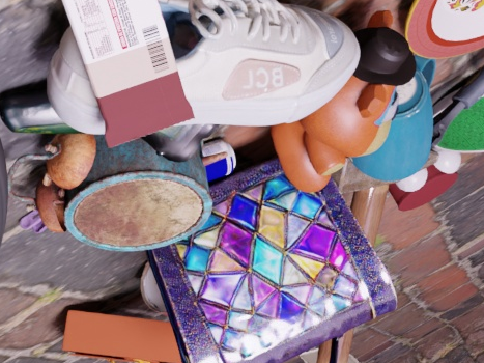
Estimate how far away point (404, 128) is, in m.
0.857
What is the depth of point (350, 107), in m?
0.732
